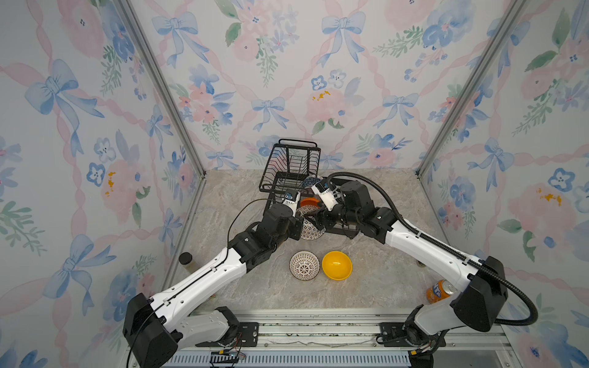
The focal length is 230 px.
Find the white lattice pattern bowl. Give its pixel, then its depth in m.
(305, 263), 0.897 m
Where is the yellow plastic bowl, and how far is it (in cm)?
(336, 265), 86.7 cm
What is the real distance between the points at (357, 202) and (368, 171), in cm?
70.9
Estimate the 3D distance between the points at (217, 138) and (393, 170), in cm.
93.2
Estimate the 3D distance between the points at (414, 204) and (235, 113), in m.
0.94
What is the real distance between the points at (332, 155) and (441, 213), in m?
0.60
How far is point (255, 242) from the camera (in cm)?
53.4
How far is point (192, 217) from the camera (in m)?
1.07
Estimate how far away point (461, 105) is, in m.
0.94
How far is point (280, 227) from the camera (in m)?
0.55
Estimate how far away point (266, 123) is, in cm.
104.7
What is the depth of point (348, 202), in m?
0.60
